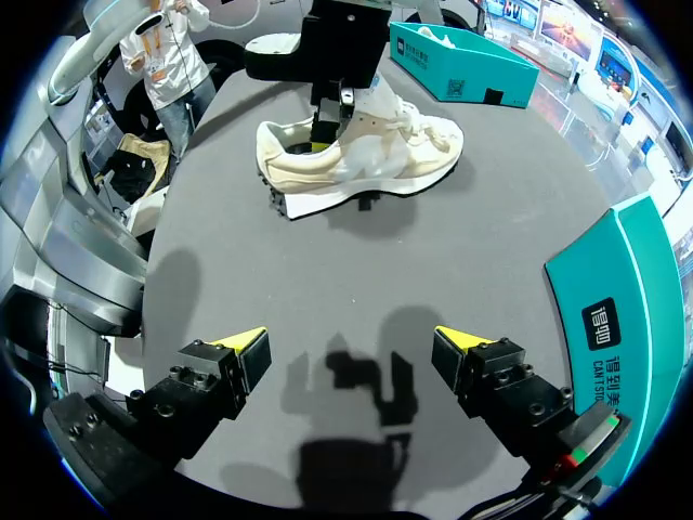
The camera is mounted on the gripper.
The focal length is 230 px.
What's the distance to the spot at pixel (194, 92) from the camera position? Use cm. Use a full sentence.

Measured from the camera, the spot at pixel (194, 92) is 78.1 cm away.

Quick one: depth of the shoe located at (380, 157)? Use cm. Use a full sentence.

The z-distance from the camera to the shoe located at (380, 157) is 24.7 cm.

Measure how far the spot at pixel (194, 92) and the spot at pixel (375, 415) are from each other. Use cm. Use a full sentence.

The spot at pixel (375, 415) lies at a distance from the spot at pixel (194, 92) of about 143.4 cm.

